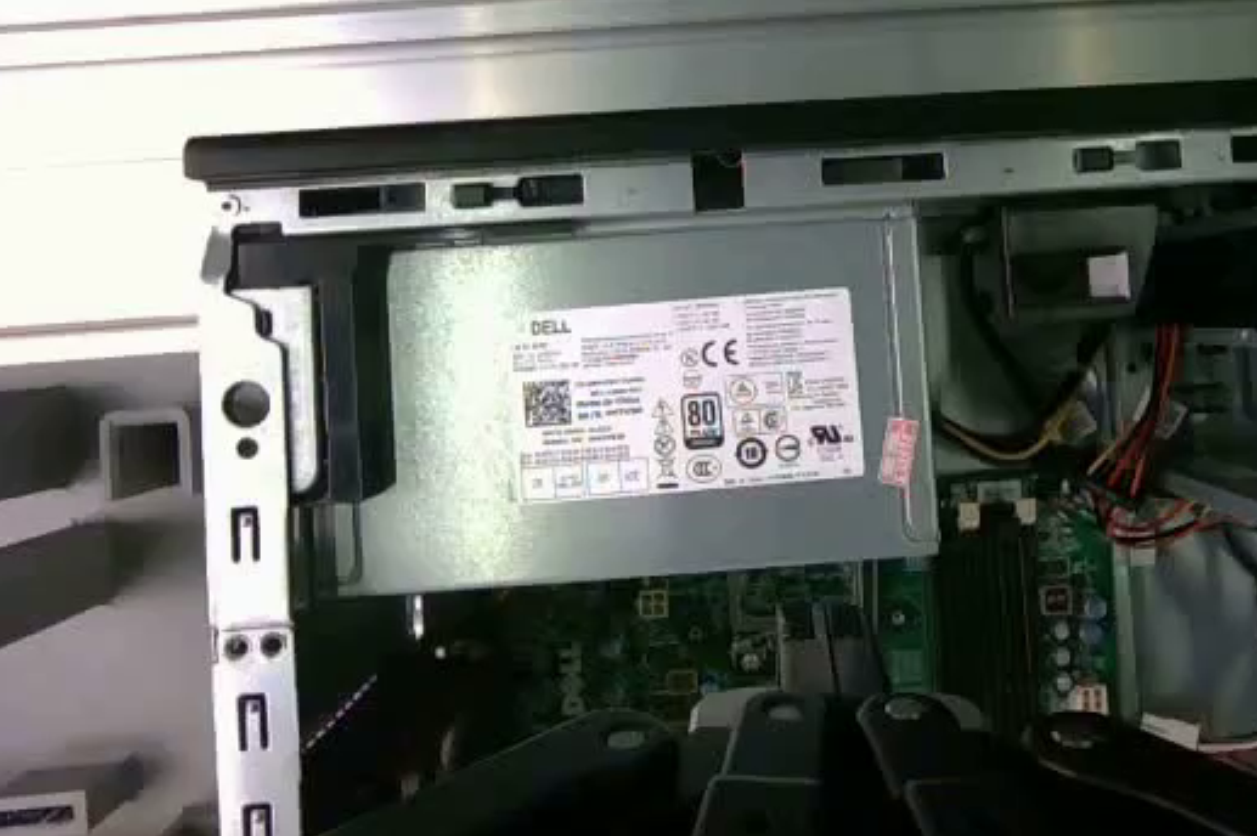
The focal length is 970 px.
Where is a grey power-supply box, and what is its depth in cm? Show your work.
Pixel: (655, 399)
Edge pixels: (395, 416), (924, 380)
Apparent span = sqrt((924 - 395)^2 + (416 - 380)^2) = 530 px
Actual span ≈ 11.8 cm
Distance from the camera = focal length * actual span / apparent span = 970 * 11.8 / 530 = 21.6 cm
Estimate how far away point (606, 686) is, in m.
0.346
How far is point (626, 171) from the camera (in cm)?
20.7
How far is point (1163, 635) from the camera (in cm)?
37.0
